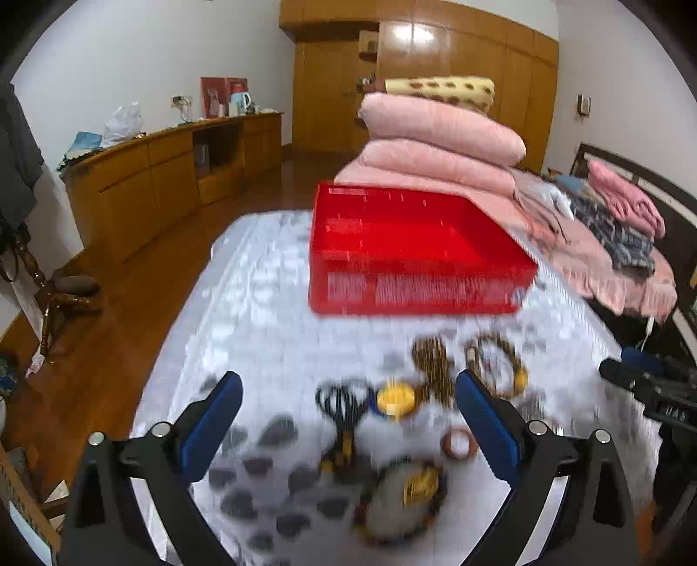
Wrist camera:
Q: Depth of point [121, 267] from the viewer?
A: 109.4 cm
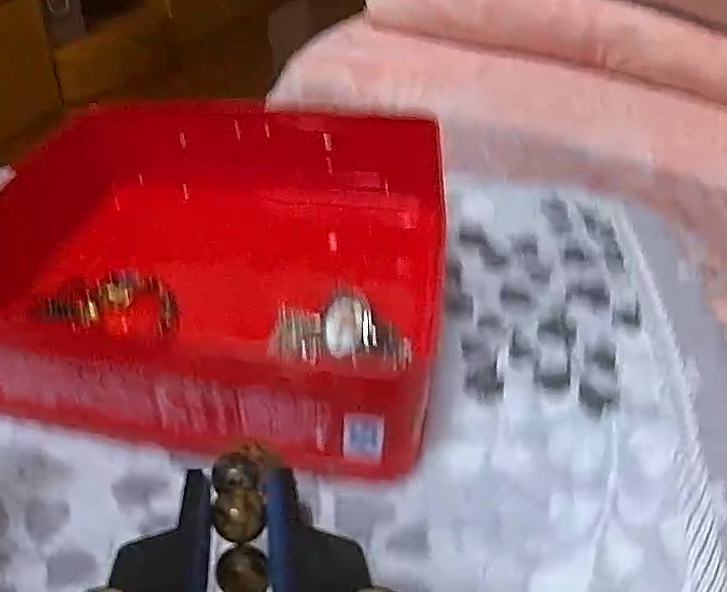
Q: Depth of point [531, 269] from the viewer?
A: 37.0 cm
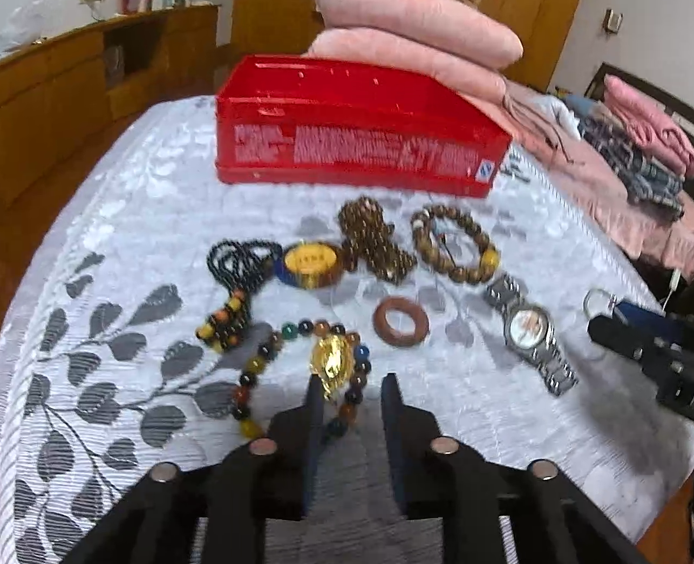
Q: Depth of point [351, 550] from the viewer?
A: 9.3 cm
